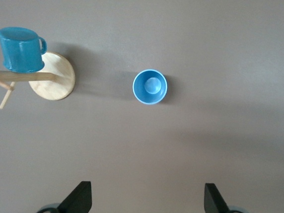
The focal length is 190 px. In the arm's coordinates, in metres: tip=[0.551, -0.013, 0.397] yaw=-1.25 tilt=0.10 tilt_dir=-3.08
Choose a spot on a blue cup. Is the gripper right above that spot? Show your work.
Blue cup: pixel (150, 87)
Going straight down, the gripper lands at: (160, 118)
Offset right in the picture ~ -0.025 m
Offset up in the picture ~ 0.089 m
Picture right, in the arm's axes = (cos(yaw), sin(yaw)) = (cos(-1.25), sin(-1.25)) = (0.315, -0.949)
Picture up, in the arm's axes = (-sin(yaw), cos(yaw)) = (0.949, 0.315)
Move = offset right * picture right + offset up * picture up = -0.025 * (0.315, -0.949) + 0.089 * (0.949, 0.315) = (0.077, 0.052) m
Target = tip + move = (0.551, -0.013) + (0.077, 0.052) = (0.628, 0.039) m
Length of the move = sqrt(0.077**2 + 0.052**2) = 0.093 m
Lined up (within 0.02 m)? 0.093 >= 0.02, so no
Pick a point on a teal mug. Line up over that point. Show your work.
Teal mug: pixel (21, 48)
Going straight down, the gripper lands at: (160, 118)
Offset right in the picture ~ -0.260 m
Offset up in the picture ~ 0.169 m
Picture right, in the arm's axes = (cos(yaw), sin(yaw)) = (cos(-1.25), sin(-1.25)) = (0.315, -0.949)
Picture up, in the arm's axes = (-sin(yaw), cos(yaw)) = (0.949, 0.315)
Move = offset right * picture right + offset up * picture up = -0.260 * (0.315, -0.949) + 0.169 * (0.949, 0.315) = (0.078, 0.300) m
Target = tip + move = (0.551, -0.013) + (0.078, 0.300) = (0.629, 0.287) m
Length of the move = sqrt(0.078**2 + 0.300**2) = 0.310 m
Lined up before moving (within 0.02 m)? 0.310 >= 0.02, so no
